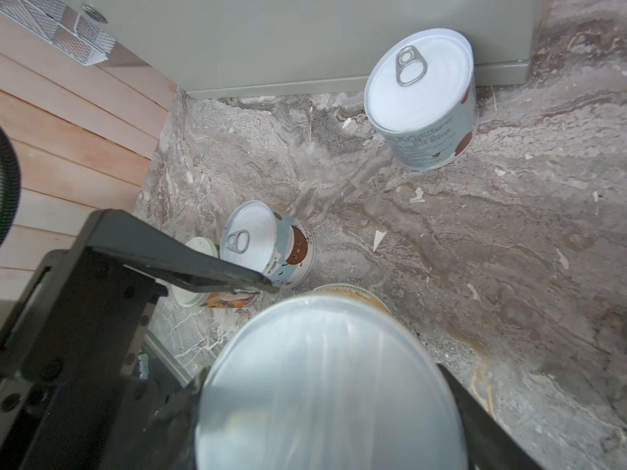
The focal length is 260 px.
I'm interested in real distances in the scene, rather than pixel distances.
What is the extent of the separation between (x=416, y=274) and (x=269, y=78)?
291 millimetres

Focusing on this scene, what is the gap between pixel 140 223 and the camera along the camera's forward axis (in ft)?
0.41

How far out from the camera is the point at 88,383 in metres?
0.12

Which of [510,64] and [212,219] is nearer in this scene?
[510,64]

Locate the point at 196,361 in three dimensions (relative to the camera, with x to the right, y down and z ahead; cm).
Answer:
(-15.1, 15.2, 34.3)

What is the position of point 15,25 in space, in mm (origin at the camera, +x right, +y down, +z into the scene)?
(-496, -329, 439)

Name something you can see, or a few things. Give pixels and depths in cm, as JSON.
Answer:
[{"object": "pale plastic lid", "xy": [326, 387], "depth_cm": 7.1}]

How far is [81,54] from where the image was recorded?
18.11 inches

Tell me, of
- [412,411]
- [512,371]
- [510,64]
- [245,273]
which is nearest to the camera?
[412,411]

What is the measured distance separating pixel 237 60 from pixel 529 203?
341mm

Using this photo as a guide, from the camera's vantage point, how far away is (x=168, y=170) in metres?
0.52

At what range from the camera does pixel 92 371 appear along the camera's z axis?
0.412ft

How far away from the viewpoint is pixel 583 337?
0.15 m

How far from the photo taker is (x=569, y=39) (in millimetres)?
188

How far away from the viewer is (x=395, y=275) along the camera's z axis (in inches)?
8.80

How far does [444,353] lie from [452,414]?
0.473 ft

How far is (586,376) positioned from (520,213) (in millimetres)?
97

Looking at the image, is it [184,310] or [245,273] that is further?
[184,310]
